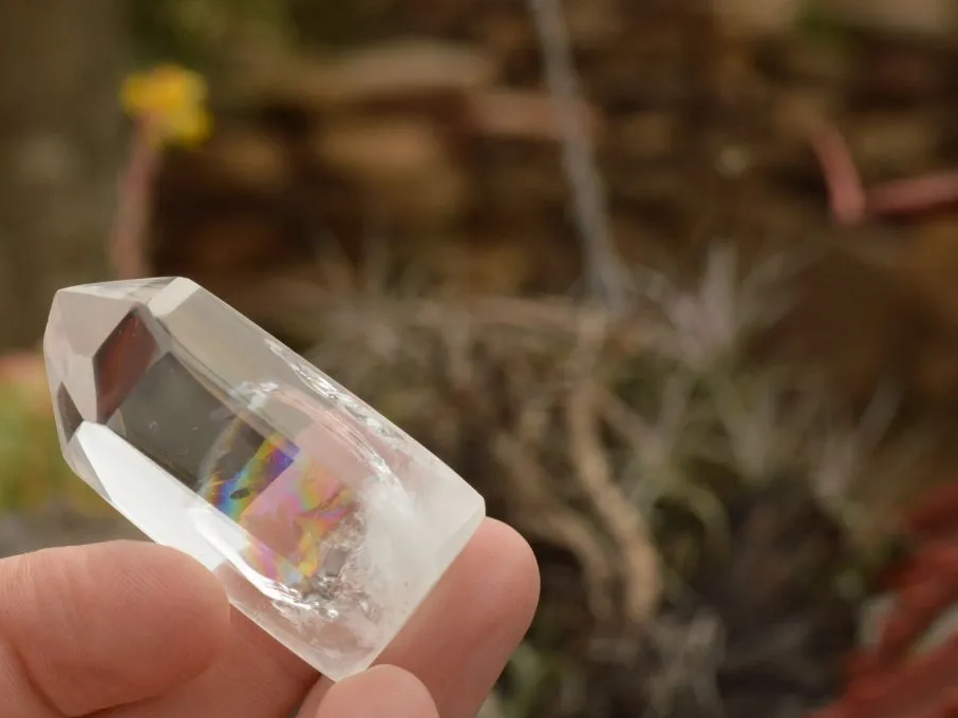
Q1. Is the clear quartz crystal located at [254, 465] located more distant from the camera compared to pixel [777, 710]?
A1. No.

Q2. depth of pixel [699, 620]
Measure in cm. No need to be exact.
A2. Somewhere near 28 centimetres.

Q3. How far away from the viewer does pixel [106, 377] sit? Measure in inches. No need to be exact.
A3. Close to 7 inches.

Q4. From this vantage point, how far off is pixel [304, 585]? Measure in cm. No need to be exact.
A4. Roughly 18 centimetres from the viewpoint.

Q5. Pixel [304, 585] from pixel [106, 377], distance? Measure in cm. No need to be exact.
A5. About 3 centimetres.

